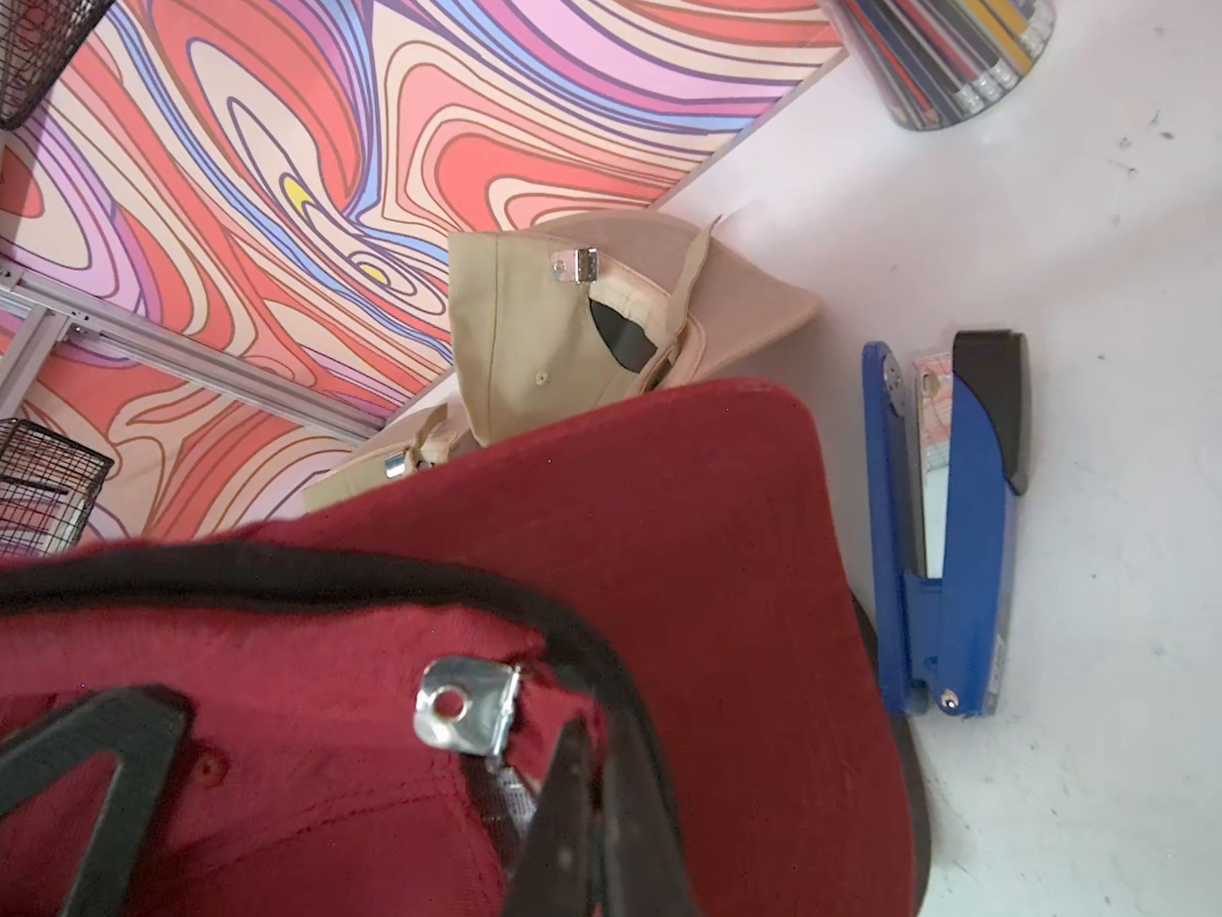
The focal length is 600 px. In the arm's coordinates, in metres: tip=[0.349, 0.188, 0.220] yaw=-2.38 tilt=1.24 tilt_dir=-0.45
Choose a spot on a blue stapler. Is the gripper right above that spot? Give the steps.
Blue stapler: at (947, 520)
Going straight down, the gripper lands at: (1025, 819)
Offset right in the picture ≈ 0.013 m, after correcting for the viewing angle (in raw pixels, the point is left of the landing spot)
Offset up in the picture ≈ 0.094 m
Picture right, in the arm's axes = (cos(yaw), sin(yaw)) = (cos(-2.38), sin(-2.38)) = (-0.724, -0.690)
Picture up, in the arm's axes = (-sin(yaw), cos(yaw)) = (0.690, -0.724)
Move = offset right × picture right + offset up × picture up = 0.013 × (-0.724, -0.690) + 0.094 × (0.690, -0.724) = (0.055, -0.077) m
New position = tip + move = (0.349, 0.188) + (0.055, -0.077) = (0.404, 0.111) m
Length of the move = √(0.055² + (-0.077)²) = 0.095 m
Lined up (within 0.02 m)? 0.095 ≥ 0.02, so no
